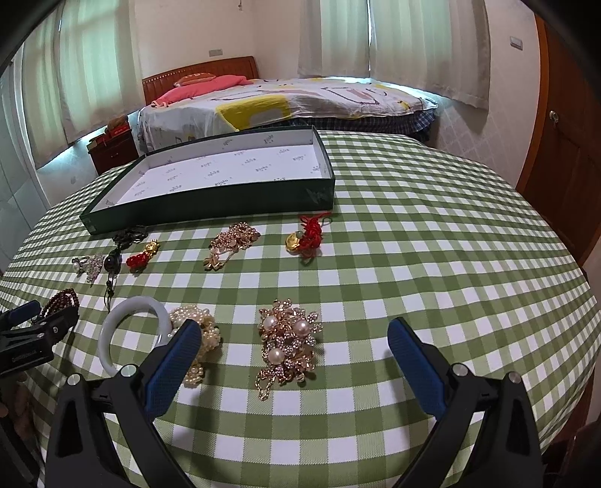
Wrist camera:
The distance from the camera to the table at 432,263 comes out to 16.7cm.
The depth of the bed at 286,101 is 55.4cm.
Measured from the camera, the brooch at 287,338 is 11.9cm away.
